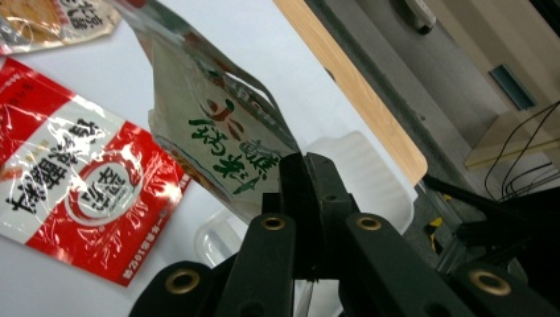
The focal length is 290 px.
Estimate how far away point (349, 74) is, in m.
0.534
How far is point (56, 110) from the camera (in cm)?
30.2
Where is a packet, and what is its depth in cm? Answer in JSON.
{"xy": [94, 182], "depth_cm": 30.3}
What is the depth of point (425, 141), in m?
1.441
